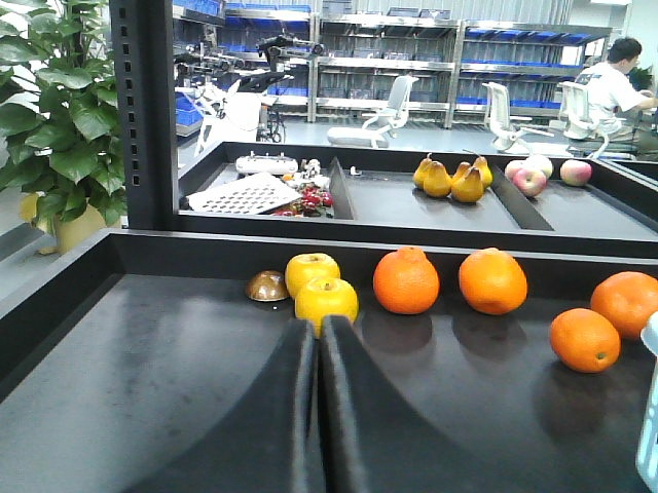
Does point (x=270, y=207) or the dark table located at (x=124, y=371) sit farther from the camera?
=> point (x=270, y=207)
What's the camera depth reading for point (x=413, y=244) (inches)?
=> 35.7
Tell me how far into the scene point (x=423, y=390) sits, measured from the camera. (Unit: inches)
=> 22.8
